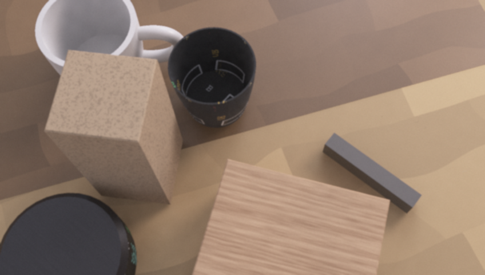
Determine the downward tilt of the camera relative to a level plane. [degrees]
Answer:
67 deg
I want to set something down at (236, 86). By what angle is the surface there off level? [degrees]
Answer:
0 deg
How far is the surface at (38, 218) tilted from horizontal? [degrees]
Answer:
0 deg
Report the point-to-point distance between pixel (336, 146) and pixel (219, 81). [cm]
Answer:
10 cm
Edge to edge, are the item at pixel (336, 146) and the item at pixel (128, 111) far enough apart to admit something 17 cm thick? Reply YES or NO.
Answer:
NO
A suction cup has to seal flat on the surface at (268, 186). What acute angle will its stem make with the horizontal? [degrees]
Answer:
90 deg
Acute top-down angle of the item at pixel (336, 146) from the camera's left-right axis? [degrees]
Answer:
40 deg
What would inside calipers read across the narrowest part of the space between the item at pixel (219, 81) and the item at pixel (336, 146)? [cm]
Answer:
6 cm
